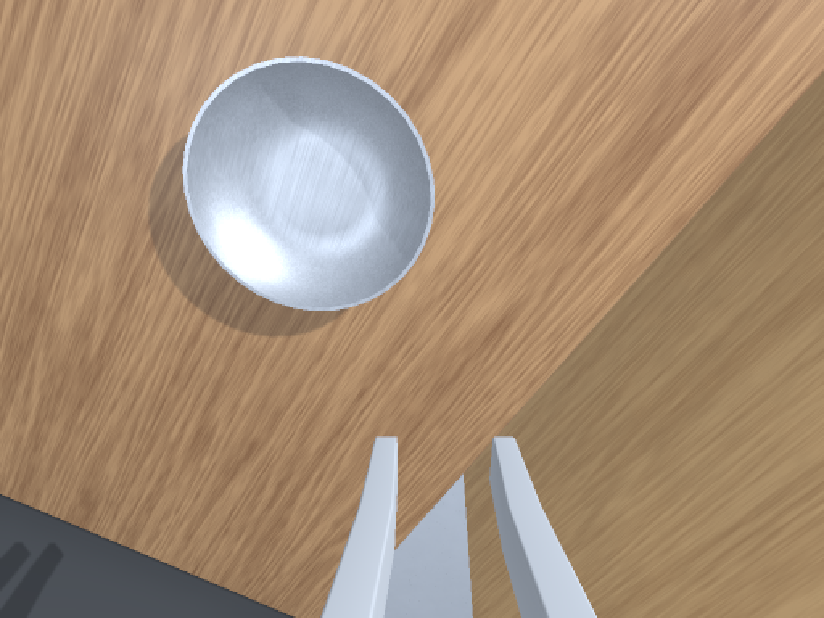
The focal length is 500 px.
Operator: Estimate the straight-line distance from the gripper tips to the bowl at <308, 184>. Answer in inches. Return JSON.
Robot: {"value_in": 12.0}
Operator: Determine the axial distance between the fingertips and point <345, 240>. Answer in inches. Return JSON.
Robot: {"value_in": 11.3}
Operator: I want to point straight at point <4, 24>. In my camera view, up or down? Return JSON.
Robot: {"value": "up"}
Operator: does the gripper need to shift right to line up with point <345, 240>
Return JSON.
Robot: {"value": false}
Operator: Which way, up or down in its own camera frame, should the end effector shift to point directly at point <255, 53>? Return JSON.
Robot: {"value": "up"}
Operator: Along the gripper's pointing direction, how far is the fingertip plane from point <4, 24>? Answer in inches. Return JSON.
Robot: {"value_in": 11.8}
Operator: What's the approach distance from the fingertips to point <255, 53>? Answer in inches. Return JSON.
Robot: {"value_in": 11.6}
